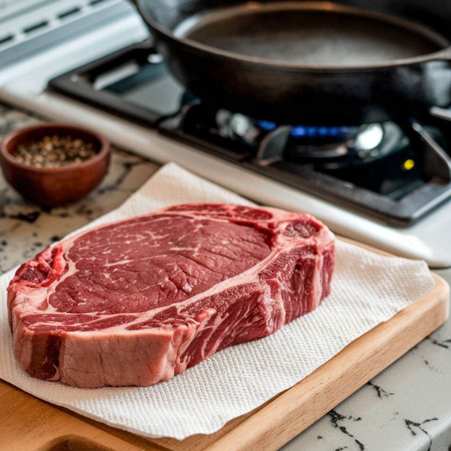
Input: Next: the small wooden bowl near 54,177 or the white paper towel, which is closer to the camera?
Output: The white paper towel
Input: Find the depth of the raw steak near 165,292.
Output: 78 centimetres
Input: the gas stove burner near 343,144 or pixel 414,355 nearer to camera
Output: Pixel 414,355
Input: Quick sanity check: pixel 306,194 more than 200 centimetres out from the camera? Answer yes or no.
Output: No
